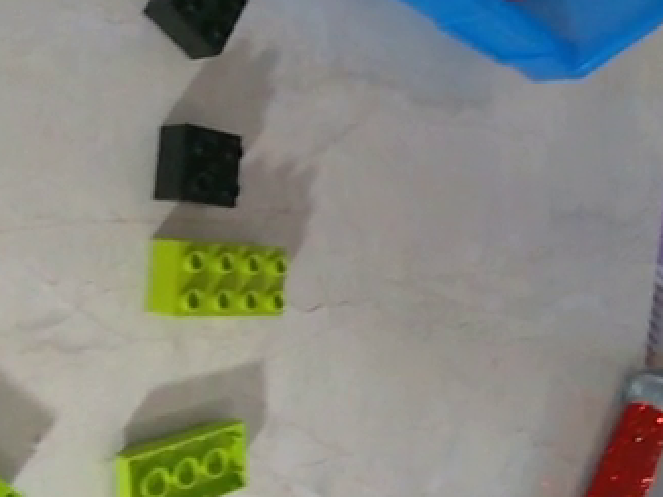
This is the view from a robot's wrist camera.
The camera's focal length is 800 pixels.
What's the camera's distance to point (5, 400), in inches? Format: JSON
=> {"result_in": 11.4}
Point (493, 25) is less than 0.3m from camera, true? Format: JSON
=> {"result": false}
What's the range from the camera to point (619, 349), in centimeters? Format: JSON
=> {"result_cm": 70.2}
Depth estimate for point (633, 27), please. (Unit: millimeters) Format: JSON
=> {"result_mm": 471}
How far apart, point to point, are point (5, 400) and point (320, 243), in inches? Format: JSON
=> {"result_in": 7.1}
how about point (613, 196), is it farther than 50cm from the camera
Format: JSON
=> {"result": true}
